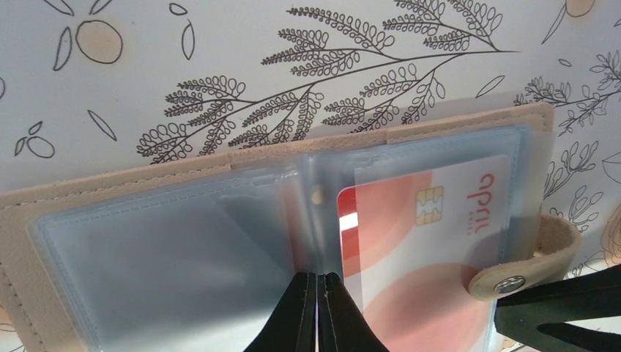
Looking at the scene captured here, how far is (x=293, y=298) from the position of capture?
74 millimetres

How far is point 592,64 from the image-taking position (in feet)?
0.340

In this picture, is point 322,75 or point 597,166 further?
point 597,166

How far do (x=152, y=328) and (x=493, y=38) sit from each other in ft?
0.420

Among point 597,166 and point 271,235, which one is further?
point 597,166

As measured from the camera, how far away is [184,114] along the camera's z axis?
7.9 centimetres

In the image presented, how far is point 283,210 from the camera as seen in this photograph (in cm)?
8.6

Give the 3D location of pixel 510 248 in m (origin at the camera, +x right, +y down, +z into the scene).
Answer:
(0.068, 0.025, 0.107)

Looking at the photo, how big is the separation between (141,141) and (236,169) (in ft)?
0.078

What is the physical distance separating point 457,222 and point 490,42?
54 mm

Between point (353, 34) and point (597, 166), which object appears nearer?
point (353, 34)

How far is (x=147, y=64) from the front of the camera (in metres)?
0.073

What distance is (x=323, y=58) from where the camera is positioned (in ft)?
0.271

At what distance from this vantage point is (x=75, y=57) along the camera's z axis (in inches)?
2.74

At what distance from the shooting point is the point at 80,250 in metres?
0.077

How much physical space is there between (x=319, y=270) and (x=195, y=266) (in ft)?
0.114

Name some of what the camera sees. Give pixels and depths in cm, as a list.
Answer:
- snap strap (523, 275): 10.2 cm

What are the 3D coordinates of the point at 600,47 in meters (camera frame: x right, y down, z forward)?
(0.094, -0.042, 0.102)
